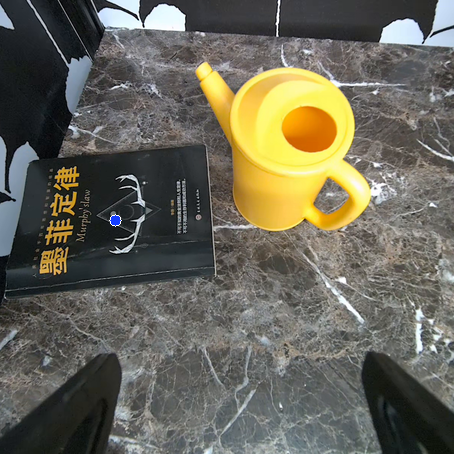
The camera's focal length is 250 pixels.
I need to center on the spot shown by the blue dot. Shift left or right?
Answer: Left
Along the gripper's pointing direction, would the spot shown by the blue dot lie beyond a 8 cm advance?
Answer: Yes
